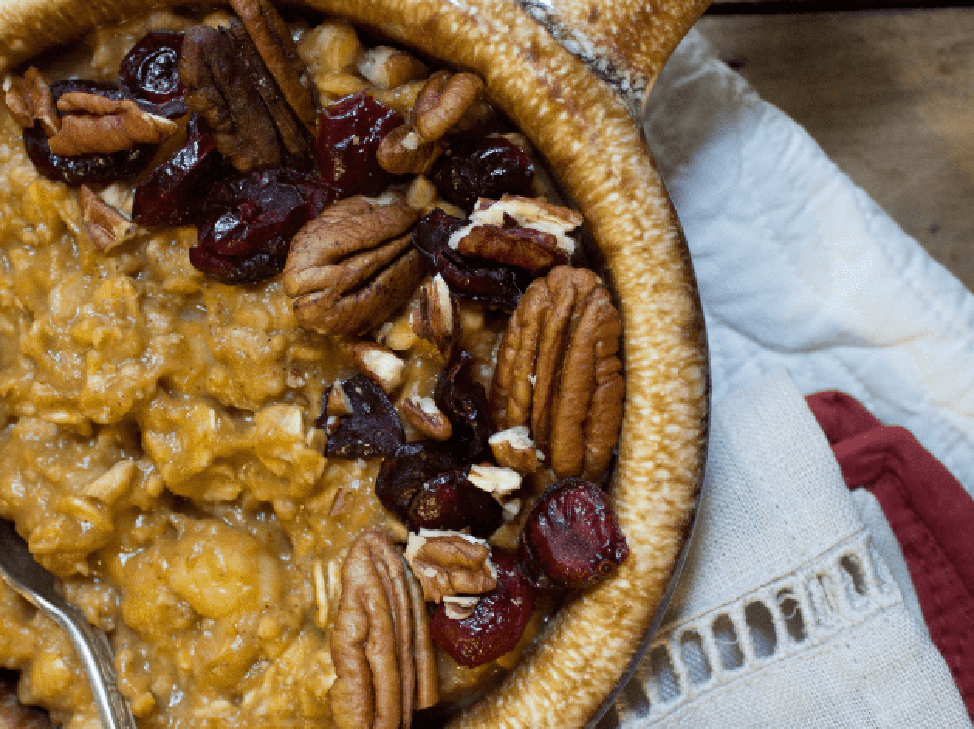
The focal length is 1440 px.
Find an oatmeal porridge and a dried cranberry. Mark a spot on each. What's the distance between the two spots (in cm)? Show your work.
Oatmeal porridge: pixel (254, 386), depth ≈ 19.5 cm
Dried cranberry: pixel (256, 223), depth ≈ 19.2 cm
Offset in the image plane ≈ 2.2 cm
Depth offset = 19.5 − 19.2 = 0.3 cm
Straight-line distance = √(offset in the image plane² + depth offset²) = √(2.2² + 0.3²) = 2.2 cm
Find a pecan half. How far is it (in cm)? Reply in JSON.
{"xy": [380, 657], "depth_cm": 19.0}
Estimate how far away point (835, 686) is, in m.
0.208
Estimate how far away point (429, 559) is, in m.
0.190
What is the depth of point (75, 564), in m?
0.203
